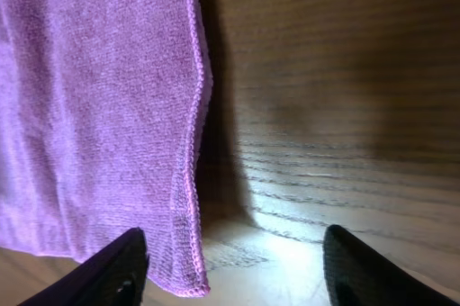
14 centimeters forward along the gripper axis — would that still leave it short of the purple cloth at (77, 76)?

no

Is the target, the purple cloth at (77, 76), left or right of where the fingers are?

left

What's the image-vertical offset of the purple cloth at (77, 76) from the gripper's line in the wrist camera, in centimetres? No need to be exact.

up 3 centimeters

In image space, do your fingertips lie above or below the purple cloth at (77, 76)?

below

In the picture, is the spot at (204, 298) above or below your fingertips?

below

